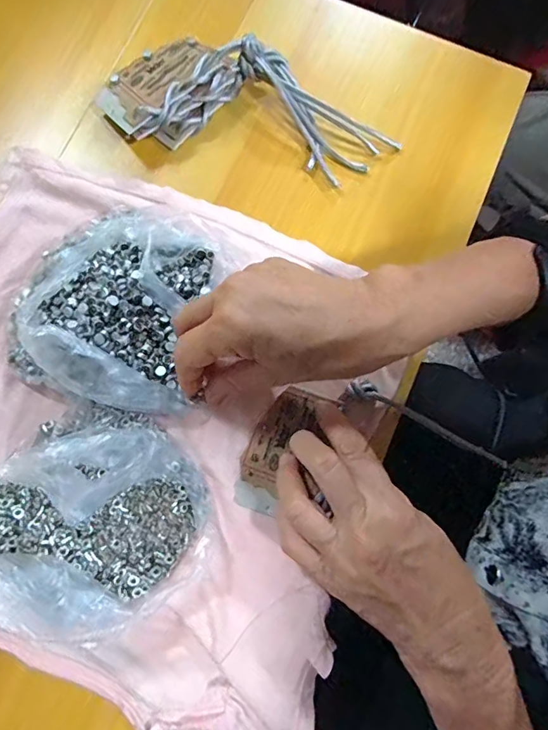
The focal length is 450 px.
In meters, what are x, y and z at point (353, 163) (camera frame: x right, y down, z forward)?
(0.058, -0.149, 0.341)

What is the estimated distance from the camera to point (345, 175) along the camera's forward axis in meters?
0.339

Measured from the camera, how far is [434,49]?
37.3 cm

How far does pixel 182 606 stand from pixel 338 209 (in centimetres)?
28.7

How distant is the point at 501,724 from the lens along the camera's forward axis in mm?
225

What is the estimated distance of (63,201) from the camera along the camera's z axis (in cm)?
31.7

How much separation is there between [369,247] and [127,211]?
17.3 cm

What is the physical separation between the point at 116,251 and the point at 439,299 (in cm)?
20.6

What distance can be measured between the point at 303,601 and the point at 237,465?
9.3 cm

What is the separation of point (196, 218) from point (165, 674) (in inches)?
11.71

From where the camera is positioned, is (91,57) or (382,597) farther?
(91,57)

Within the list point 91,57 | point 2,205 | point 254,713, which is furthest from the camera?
point 91,57

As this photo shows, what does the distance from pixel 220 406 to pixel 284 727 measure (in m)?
0.193

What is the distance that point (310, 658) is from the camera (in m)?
0.271

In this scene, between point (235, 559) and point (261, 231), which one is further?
point (261, 231)

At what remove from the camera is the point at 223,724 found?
255mm

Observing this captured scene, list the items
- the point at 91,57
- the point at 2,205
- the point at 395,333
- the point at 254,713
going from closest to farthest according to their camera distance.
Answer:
1. the point at 395,333
2. the point at 254,713
3. the point at 2,205
4. the point at 91,57

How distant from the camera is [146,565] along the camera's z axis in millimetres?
274

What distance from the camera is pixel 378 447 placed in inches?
11.86

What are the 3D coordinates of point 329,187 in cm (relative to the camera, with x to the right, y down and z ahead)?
(4.0, -13.0, 33.7)

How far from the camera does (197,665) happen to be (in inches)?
10.62

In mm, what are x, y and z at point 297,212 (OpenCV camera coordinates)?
(16, -112, 336)
